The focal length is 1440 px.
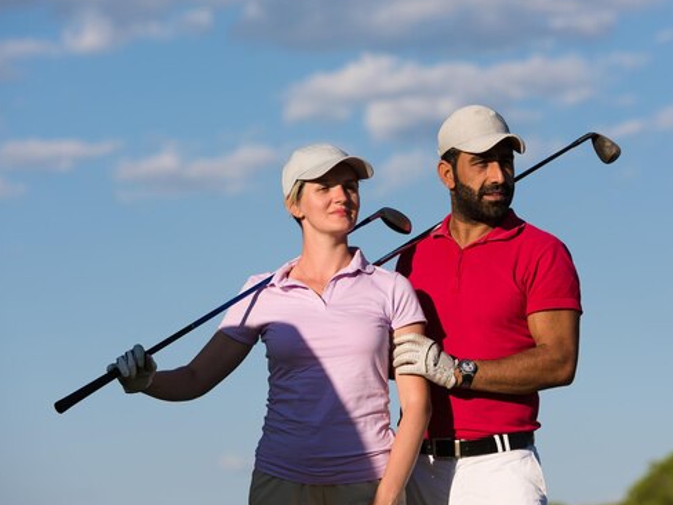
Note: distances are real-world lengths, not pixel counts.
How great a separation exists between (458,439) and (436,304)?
56cm

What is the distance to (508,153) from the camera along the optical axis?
6164mm

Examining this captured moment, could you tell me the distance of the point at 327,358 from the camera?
5.20 metres

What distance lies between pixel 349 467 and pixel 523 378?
900mm

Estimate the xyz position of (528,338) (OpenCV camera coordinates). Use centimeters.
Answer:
(79, 35, 590)

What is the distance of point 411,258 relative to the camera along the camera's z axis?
20.6 ft

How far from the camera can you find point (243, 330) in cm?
552

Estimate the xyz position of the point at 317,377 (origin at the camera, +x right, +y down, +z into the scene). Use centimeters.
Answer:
(-7, 45, 519)

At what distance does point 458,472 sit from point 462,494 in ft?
0.29

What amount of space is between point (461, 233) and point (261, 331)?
1.16 m

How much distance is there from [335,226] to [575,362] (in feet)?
3.88

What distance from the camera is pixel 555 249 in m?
5.94

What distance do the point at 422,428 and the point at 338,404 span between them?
329mm

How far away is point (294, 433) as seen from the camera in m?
5.21

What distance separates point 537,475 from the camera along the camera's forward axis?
19.0 feet

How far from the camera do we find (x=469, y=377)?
5.59 meters

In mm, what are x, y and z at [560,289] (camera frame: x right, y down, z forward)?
(903, 147, 5799)

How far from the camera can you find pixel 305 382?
5205 millimetres
